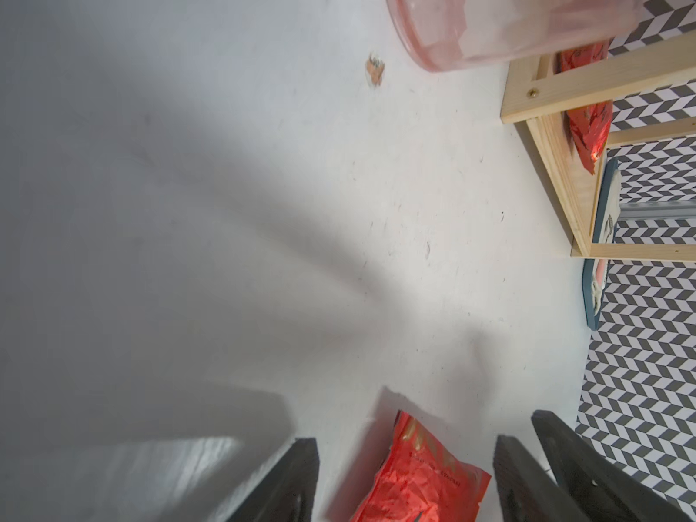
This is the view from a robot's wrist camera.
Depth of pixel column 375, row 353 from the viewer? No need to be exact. It's about 132 mm away.
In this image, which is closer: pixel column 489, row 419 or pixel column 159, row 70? I'd say pixel column 159, row 70.
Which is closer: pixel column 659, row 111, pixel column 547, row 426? It's pixel column 547, row 426.
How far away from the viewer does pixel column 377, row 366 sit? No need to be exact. I'd say 134 mm.
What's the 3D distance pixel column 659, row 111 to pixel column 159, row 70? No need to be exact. Best guess: 729 mm.
